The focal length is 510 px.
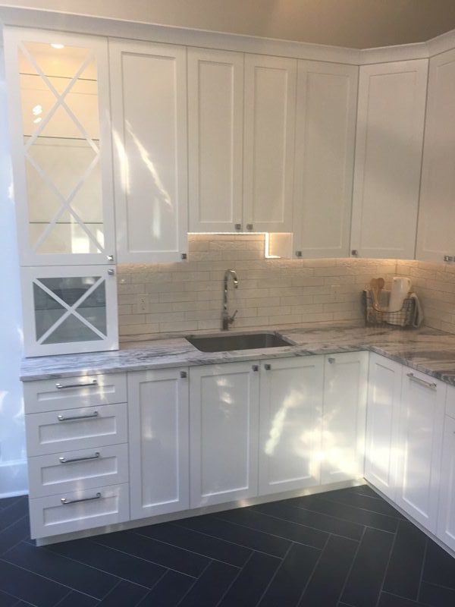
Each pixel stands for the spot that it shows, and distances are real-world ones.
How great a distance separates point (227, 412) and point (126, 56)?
6.21 feet

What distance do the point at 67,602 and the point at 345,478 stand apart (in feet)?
5.41

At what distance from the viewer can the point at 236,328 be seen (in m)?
3.27

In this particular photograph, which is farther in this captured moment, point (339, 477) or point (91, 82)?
point (339, 477)

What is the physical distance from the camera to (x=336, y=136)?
300 cm

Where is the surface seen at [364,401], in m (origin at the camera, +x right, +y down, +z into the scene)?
(0.80, 0.58, 2.97)

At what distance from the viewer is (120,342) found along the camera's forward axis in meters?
2.88

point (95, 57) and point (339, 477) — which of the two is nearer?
point (95, 57)

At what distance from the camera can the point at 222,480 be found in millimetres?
2762

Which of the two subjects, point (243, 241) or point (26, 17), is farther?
point (243, 241)

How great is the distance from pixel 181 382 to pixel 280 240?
3.69 ft

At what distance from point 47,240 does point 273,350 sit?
4.30 feet

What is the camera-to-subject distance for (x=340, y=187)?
3.06 meters

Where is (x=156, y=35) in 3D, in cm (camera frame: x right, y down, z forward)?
(-36, -135, 254)

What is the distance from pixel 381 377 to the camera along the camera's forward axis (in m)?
2.84

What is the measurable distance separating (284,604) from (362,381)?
1269mm

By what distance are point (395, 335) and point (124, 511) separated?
187 centimetres

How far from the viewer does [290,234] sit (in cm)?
303

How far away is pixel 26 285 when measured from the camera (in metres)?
2.51

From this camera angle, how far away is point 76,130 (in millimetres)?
2498

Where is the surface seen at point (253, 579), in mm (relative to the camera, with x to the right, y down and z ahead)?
(119, 1253, 2305)
